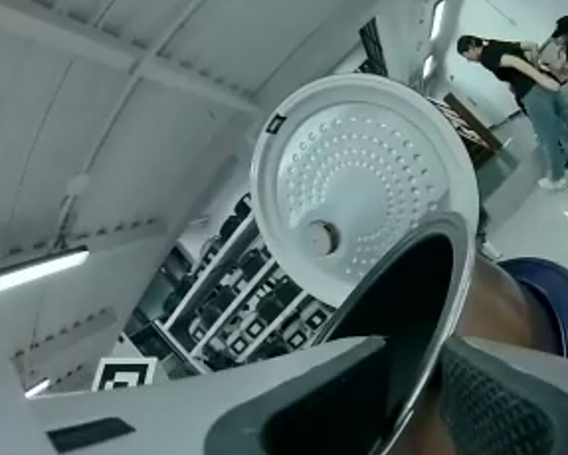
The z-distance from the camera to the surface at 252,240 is 3.4 m.
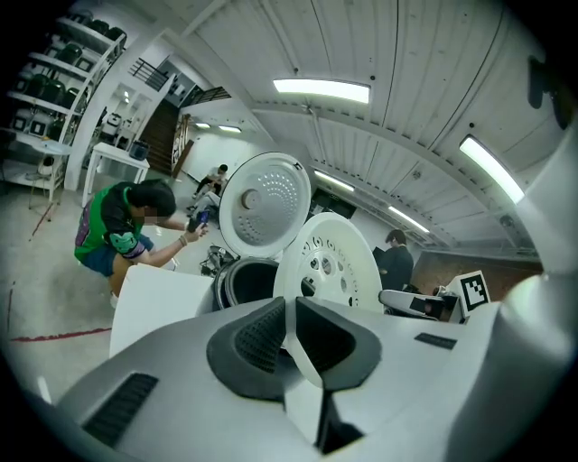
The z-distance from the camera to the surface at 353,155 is 2.6 m.
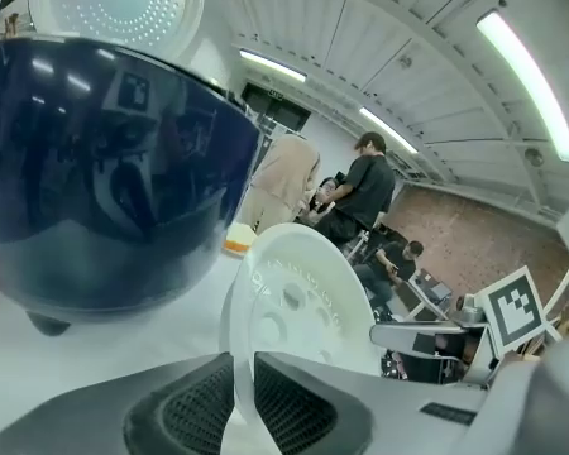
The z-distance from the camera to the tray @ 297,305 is 0.2 m.
